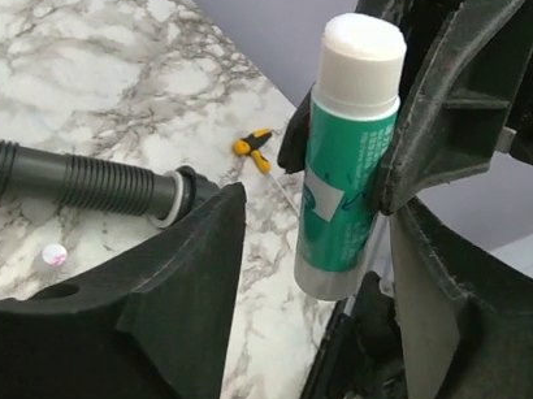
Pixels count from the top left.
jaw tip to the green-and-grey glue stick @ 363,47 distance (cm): 6.2
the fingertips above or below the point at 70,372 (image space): above
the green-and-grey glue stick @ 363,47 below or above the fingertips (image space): above
